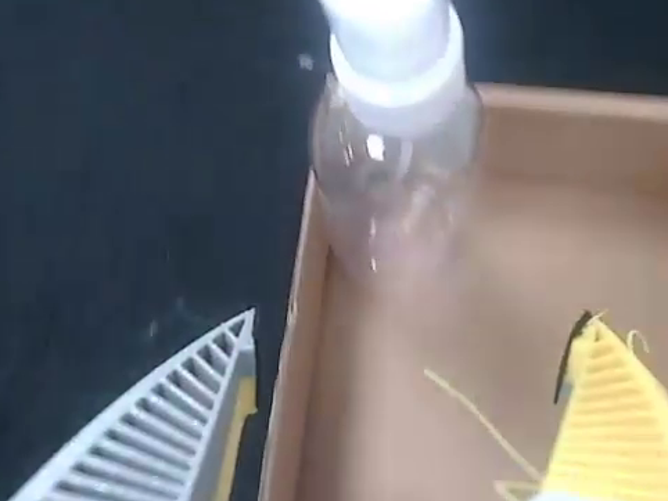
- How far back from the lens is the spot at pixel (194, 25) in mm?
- 245 millimeters or so.
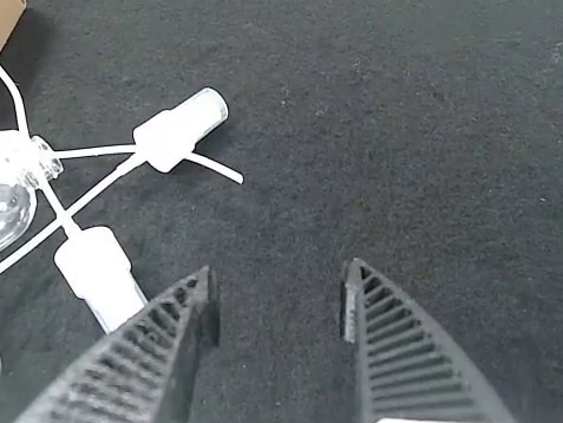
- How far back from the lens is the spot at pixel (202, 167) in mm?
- 243 millimeters or so.
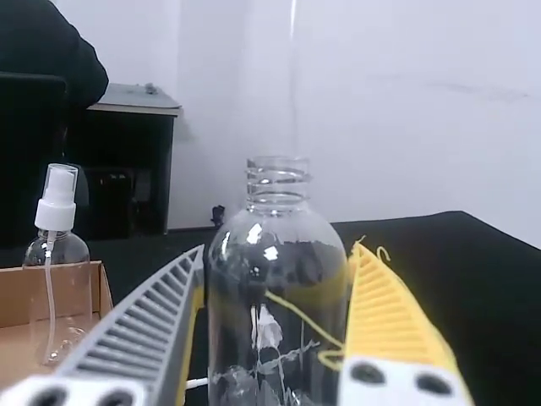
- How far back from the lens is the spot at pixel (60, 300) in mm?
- 273 millimeters or so.
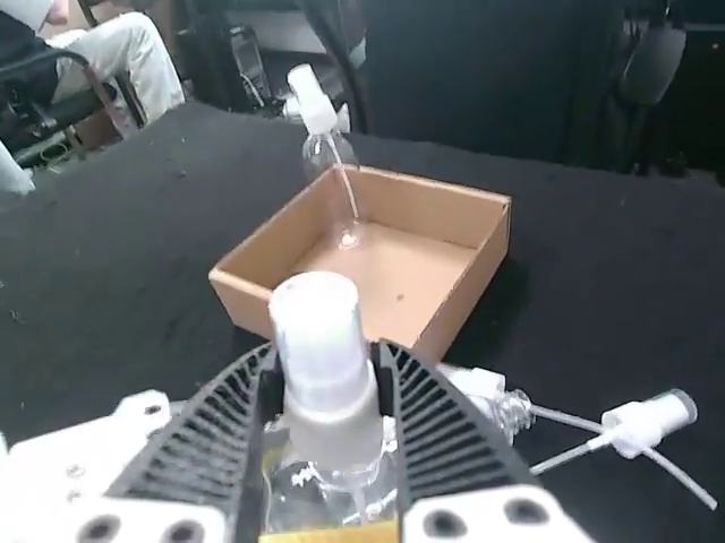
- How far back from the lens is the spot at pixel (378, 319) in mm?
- 340 millimeters or so.
